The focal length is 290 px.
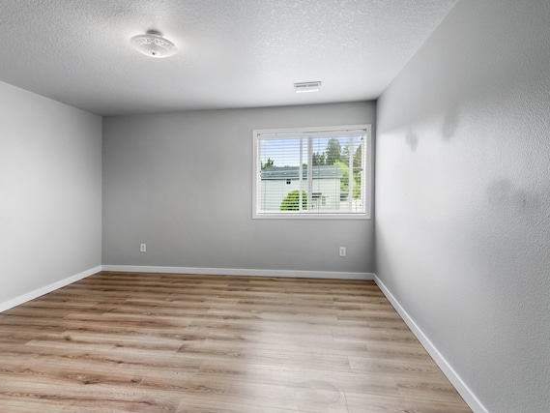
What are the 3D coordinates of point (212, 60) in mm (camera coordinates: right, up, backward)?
(-581, 1340, -2664)

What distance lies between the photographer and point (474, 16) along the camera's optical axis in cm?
174

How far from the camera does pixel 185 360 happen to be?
2135mm

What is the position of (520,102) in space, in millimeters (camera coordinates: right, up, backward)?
(1104, 470, -1367)

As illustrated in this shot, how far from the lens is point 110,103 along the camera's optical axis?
388cm

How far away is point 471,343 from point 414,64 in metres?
2.27

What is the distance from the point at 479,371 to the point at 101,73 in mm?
3854

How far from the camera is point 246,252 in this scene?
436 cm

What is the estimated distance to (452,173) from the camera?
198cm

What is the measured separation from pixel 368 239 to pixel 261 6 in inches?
126

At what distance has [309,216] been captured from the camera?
425 cm

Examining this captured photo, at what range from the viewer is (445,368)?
2.02 m

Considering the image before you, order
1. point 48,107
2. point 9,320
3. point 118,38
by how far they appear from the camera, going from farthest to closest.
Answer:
point 48,107
point 9,320
point 118,38

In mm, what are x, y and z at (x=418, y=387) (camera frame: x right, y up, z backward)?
(902, -1145, -1892)

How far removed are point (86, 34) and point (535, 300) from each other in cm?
318

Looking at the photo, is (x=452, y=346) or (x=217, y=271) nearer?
(x=452, y=346)

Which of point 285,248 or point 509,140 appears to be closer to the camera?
point 509,140

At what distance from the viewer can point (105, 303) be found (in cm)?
323

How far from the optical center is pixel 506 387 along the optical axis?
1442 mm

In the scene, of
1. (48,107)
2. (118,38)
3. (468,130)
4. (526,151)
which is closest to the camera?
(526,151)

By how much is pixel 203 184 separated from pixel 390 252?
2.74 m

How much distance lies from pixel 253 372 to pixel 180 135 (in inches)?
138
